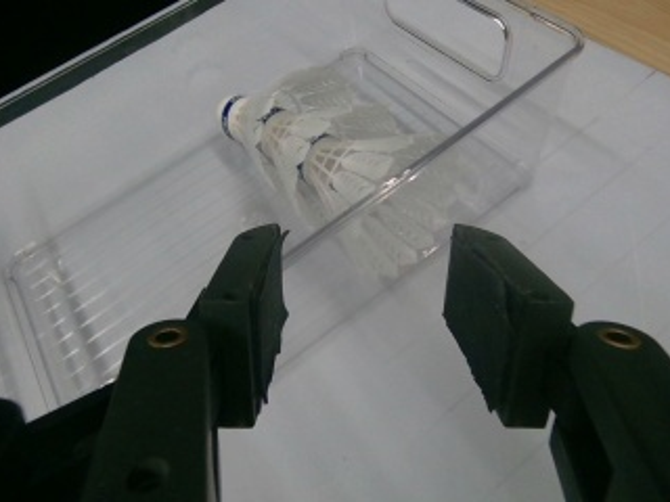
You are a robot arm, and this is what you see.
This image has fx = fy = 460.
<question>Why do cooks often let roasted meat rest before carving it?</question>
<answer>Resting helps the meat hold on to its juices, so less runs out when it is cut.</answer>
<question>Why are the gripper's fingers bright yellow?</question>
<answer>They aren't; they're dark, nearly black.</answer>
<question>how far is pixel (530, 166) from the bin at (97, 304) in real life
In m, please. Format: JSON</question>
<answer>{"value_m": 0.233}</answer>
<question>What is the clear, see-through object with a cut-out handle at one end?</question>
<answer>A transparent plastic bin</answer>
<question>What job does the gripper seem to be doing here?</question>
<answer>It seems to be handling shuttlecocks, either putting them into a clear bin or taking them out.</answer>
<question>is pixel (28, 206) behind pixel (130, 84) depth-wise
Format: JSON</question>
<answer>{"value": false}</answer>
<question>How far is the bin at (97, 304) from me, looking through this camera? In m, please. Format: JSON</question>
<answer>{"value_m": 0.232}</answer>
